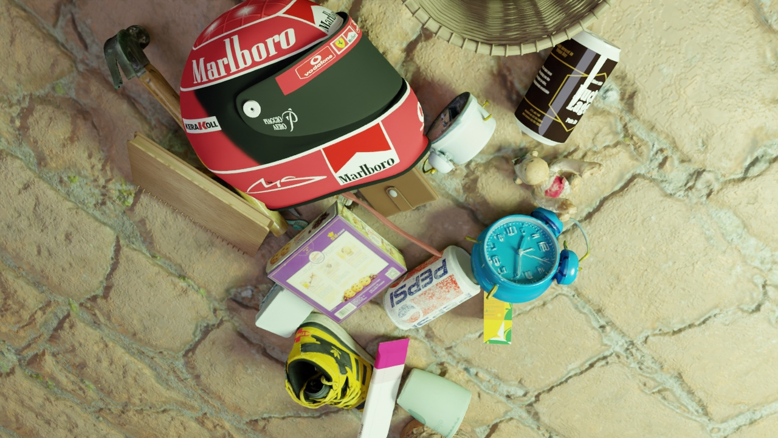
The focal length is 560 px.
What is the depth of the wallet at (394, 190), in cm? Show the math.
Endpoints: (370, 205), (429, 182)
Actual span ~ 8.6 cm
Span in pixels = sqrt((429 - 370)**2 + (205 - 182)**2) = 63 px
Distance = focal length * actual span / span in pixels = 560 * 8.6 / 63 = 76.4 cm
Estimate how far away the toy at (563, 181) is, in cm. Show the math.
Endpoints: (514, 169), (576, 206)
Actual span ~ 9.3 cm
Span in pixels = sqrt((576 - 514)**2 + (206 - 169)**2) = 72 px
Distance = focal length * actual span / span in pixels = 560 * 9.3 / 72 = 72.3 cm
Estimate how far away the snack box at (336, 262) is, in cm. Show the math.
Endpoints: (299, 297), (375, 230)
Actual span ~ 14.7 cm
Span in pixels = sqrt((375 - 299)**2 + (297 - 230)**2) = 101 px
Distance = focal length * actual span / span in pixels = 560 * 14.7 / 101 = 81.5 cm
